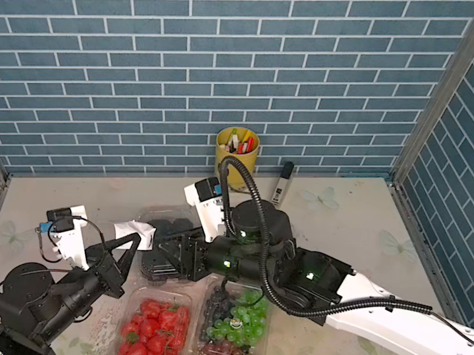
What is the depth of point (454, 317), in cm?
101.0
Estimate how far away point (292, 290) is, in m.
0.520
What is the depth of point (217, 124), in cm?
113.6
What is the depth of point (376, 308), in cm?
48.3
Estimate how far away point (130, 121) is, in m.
1.131
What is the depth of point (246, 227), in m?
0.517
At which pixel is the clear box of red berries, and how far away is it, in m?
(155, 326), 0.871 m
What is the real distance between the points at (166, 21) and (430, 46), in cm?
61.6
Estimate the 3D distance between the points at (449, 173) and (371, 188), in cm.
22.1
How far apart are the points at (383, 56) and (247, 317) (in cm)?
68.9
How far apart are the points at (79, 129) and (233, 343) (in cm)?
69.5
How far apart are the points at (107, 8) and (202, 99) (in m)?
0.312
